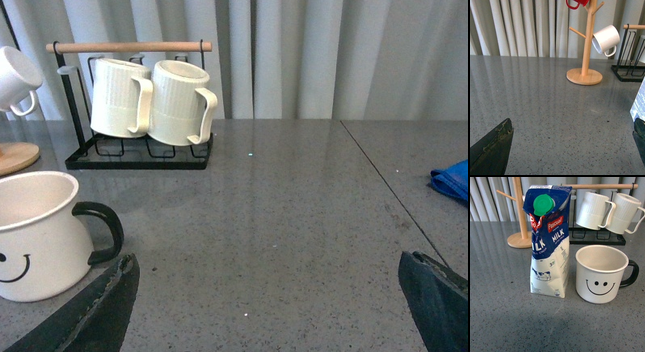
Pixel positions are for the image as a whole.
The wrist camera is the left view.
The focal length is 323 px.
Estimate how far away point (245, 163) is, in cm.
51.9
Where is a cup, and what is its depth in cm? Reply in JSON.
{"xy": [31, 233], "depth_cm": 25.0}
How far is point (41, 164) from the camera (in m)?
0.54
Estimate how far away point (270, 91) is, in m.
0.69
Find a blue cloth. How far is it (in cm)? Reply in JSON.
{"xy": [466, 183], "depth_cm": 40.6}
